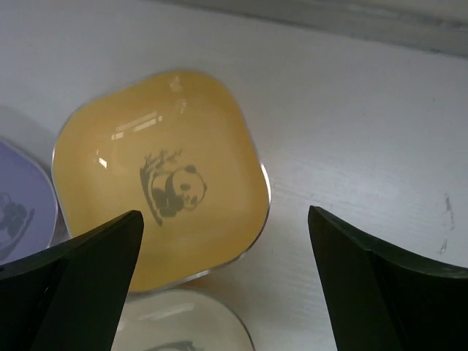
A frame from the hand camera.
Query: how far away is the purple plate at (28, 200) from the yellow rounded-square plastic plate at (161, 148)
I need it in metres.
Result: roughly 0.122 m
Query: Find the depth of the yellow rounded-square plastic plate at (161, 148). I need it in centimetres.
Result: roughly 23.5 cm
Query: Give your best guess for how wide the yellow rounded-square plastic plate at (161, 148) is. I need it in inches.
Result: roughly 5.6 in
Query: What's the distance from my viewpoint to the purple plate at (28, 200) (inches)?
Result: roughly 9.4 in
